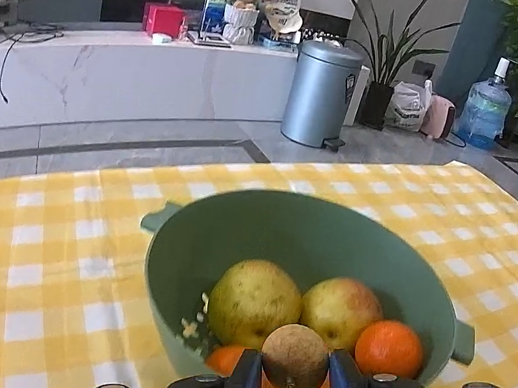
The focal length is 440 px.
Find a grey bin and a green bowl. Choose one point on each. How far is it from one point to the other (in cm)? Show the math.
Grey bin: pixel (326, 71), depth ≈ 155.4 cm
Green bowl: pixel (316, 239), depth ≈ 35.1 cm
Offset in the image plane ≈ 70.1 cm
Depth offset = 155.4 - 35.1 = 120.3 cm
Total distance = √(offset in the image plane² + depth offset²) = √(70.1² + 120.3²) = 139.2 cm
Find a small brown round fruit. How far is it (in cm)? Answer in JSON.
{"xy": [293, 350], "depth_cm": 14.7}
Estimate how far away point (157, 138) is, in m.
1.466
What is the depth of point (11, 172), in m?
1.102
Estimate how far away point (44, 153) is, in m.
1.221
